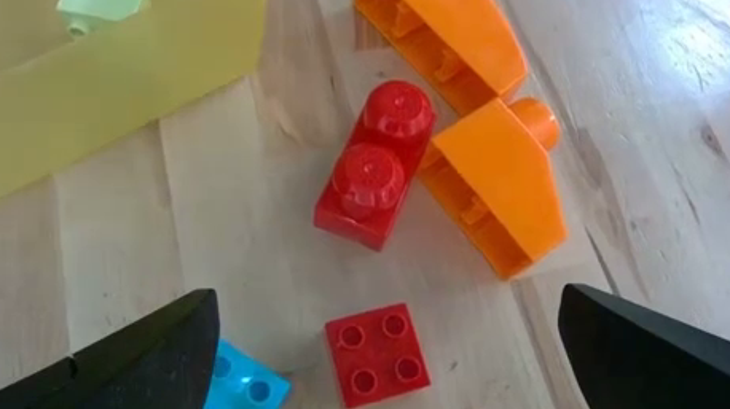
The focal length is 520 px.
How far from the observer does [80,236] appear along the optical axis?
21.0 centimetres

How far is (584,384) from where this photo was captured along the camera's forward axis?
9.9 cm

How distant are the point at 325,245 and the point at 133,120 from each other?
99mm

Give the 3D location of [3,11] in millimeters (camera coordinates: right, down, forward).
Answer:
(-174, -93, 248)

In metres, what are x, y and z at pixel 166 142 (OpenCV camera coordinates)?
(-0.089, -0.028, 0.231)

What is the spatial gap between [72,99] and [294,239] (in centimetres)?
9.9

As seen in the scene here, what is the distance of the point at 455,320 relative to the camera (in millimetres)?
213

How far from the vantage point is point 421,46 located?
0.830 feet

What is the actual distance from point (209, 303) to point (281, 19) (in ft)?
0.654

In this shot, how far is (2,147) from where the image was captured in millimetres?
186

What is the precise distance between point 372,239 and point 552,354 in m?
0.088

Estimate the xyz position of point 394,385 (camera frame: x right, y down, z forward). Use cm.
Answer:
(1.0, 6.4, 18.1)

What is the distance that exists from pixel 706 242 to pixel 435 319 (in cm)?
13.4

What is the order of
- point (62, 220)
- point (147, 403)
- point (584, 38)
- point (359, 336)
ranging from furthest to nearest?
point (584, 38) → point (62, 220) → point (359, 336) → point (147, 403)

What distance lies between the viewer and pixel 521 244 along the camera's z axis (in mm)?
195

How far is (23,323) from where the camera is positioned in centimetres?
19.5

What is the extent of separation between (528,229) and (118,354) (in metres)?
0.159

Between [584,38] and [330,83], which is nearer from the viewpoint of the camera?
[330,83]

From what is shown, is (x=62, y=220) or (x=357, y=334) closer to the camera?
(x=357, y=334)

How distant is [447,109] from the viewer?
0.253 m

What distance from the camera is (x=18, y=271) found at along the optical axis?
202 millimetres

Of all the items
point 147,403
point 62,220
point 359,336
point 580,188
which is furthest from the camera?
point 580,188

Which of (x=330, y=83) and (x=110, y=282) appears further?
(x=330, y=83)
